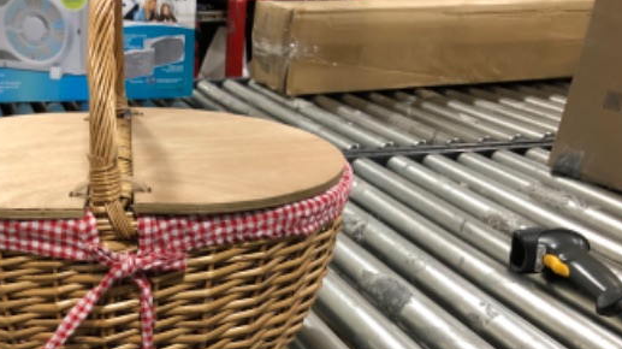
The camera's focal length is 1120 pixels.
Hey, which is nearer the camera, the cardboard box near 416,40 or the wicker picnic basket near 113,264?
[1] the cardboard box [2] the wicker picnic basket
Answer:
2
